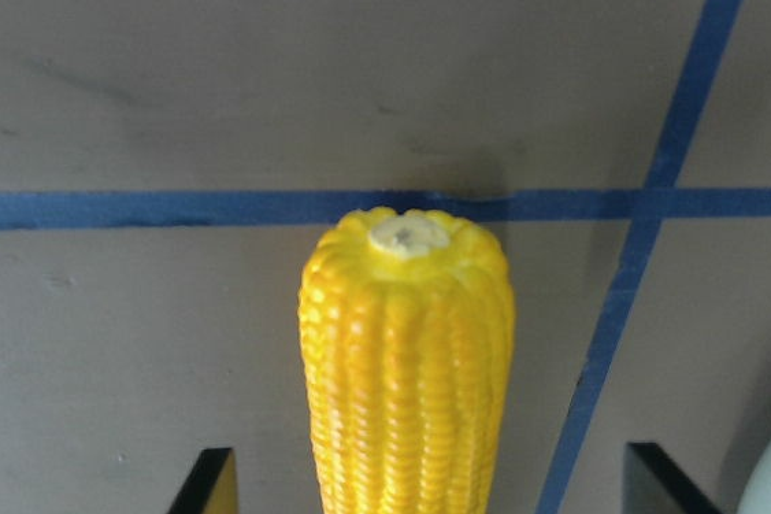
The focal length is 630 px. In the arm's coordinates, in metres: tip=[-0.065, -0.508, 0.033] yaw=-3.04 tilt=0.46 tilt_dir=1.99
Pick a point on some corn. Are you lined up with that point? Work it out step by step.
Corn: at (406, 299)
Spot straight below the gripper: (423, 460)
Error right in the image ≈ -0.006 m
Error up in the image ≈ 0.053 m
Image right, in the arm's axes = (cos(yaw), sin(yaw)) = (cos(-3.04), sin(-3.04)) = (-0.995, -0.101)
Image up, in the arm's axes = (-sin(yaw), cos(yaw)) = (0.101, -0.995)
Move = error right · image right + error up · image up = -0.006 · (-0.995, -0.101) + 0.053 · (0.101, -0.995) = (0.011, -0.052) m
New position = tip + move = (-0.065, -0.508) + (0.011, -0.052) = (-0.054, -0.560) m
Length of the move = √(0.011² + (-0.052)²) = 0.053 m
Lined up (within 0.02 m)? 0.053 ≥ 0.02, so no
